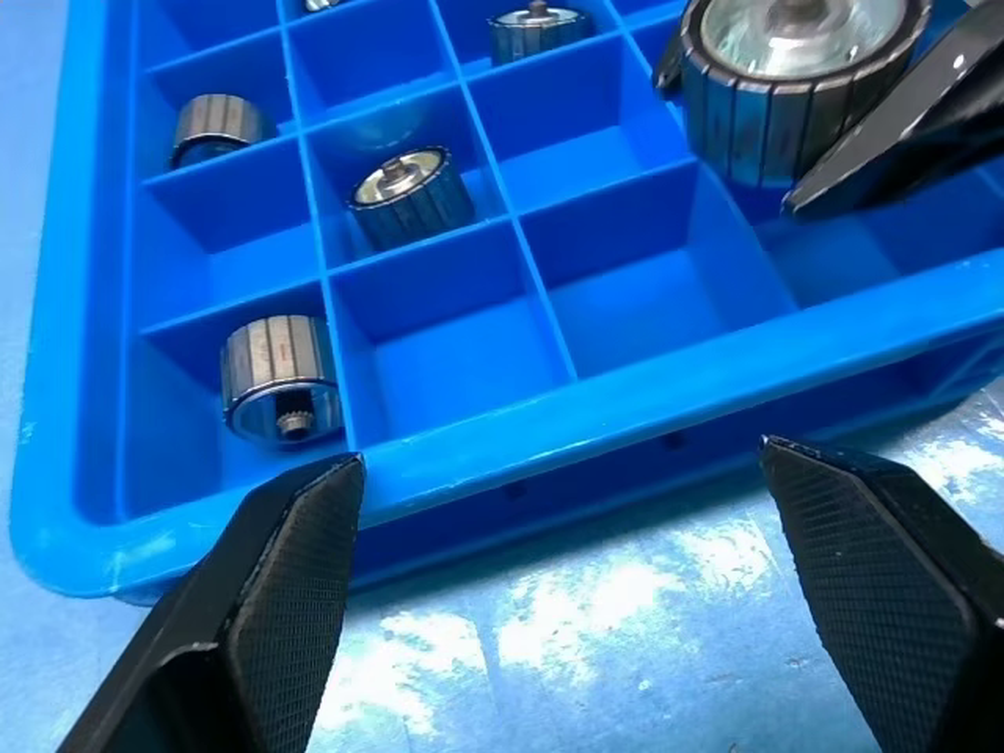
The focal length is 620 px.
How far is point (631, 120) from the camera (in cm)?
19.0
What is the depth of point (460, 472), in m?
0.106
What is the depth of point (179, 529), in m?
0.105
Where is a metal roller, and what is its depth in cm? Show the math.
Position in the image: (276, 364)
Edges: (269, 317), (286, 446)
Span in the image = √((286 - 269)² + (446 - 317)²) = 130 px
Real span ≈ 3.3 cm
Distance = focal length · real span / span in the image = 620 · 3.3 / 130 = 15.7 cm
